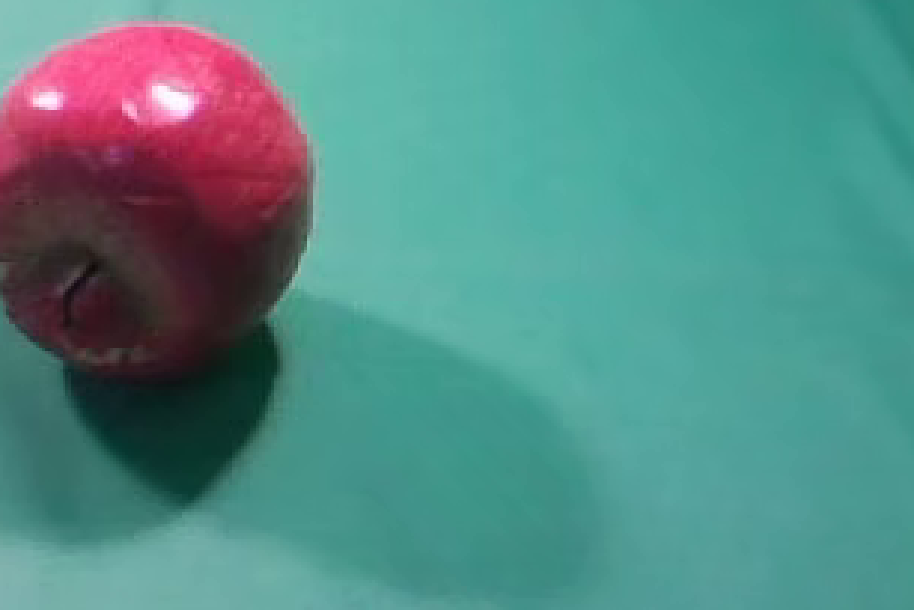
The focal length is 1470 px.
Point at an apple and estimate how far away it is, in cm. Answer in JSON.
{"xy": [138, 212], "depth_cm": 30.0}
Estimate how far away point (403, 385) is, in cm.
35.4
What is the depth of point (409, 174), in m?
0.428
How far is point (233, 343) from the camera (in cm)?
33.1
